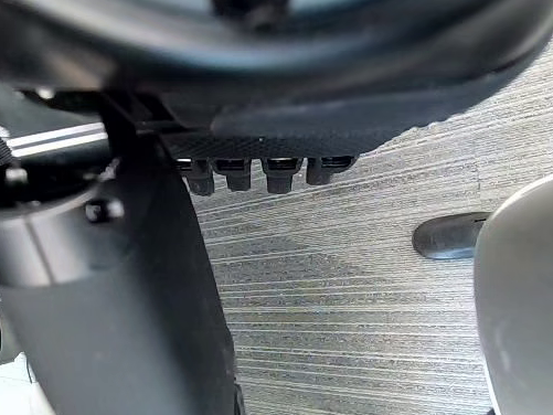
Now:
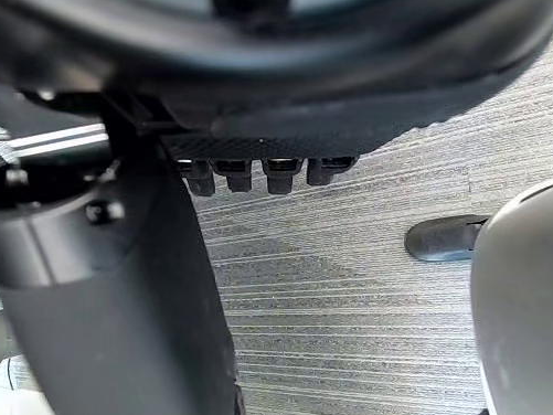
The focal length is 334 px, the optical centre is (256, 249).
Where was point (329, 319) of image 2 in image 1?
[337, 316]
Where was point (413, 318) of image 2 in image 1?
[421, 316]
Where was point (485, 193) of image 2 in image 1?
[494, 190]
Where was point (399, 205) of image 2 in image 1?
[407, 203]
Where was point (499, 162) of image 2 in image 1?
[509, 159]
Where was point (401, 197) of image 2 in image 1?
[409, 194]
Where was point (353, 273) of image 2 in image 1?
[361, 270]
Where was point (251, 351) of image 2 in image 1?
[259, 347]
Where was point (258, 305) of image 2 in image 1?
[267, 302]
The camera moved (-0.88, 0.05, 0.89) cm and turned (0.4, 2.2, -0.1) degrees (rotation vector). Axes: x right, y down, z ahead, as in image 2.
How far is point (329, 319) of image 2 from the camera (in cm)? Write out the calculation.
In image 1: (337, 316)
Lens distortion: small
Without the rotation = (337, 316) rotated by (-0.4, -2.2, 0.1) degrees = (324, 318)
Disparity in x = 324 - 329 = -5 px, too small to triangulate
Depth ≈ 63.1 cm
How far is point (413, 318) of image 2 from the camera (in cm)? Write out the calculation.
In image 1: (421, 316)
Lens distortion: small
Without the rotation = (421, 316) rotated by (-0.4, -2.2, 0.1) degrees = (405, 317)
Disparity in x = 405 - 413 = -8 px, too small to triangulate
Depth ≈ 56.9 cm
